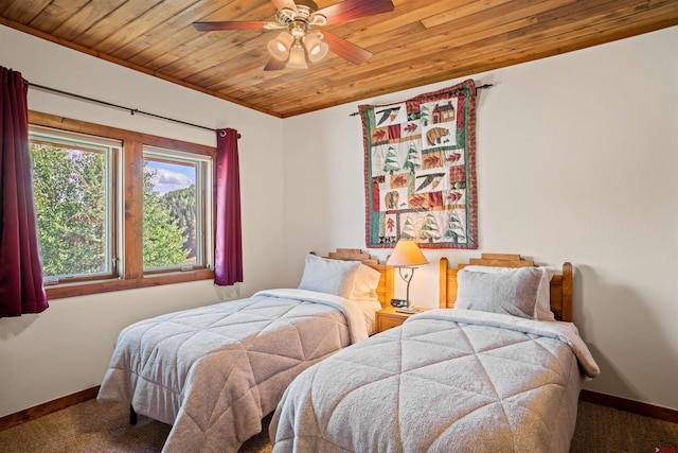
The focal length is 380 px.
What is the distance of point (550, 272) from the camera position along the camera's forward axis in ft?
8.87

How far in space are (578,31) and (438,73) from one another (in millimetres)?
1034

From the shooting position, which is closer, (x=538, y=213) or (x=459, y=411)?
(x=459, y=411)

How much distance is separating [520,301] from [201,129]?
9.90 ft

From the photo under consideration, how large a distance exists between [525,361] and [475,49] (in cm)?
217

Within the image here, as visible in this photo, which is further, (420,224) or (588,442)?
(420,224)

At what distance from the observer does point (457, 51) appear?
2797 millimetres

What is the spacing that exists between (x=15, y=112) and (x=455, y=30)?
111 inches

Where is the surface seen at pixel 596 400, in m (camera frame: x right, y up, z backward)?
(1.80, -1.21, -2.64)

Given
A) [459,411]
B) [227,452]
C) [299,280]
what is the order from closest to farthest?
[459,411] → [227,452] → [299,280]

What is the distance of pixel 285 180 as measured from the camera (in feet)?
14.3

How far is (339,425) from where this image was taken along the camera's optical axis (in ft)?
4.72

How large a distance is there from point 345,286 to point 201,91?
224 centimetres

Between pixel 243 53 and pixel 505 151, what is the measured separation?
2.15 meters

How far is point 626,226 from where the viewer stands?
2.56 metres

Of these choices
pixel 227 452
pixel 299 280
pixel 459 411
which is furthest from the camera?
pixel 299 280

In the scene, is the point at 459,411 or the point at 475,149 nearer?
the point at 459,411

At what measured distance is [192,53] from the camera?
2.80 m

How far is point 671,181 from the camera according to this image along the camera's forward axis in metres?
2.43

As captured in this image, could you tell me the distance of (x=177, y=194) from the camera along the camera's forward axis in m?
3.46

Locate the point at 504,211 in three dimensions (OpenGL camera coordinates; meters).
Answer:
(1.32, 0.12, -3.00)

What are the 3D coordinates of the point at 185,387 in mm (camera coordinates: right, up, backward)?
(-773, -814, -1911)

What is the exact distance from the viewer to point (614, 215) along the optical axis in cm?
259
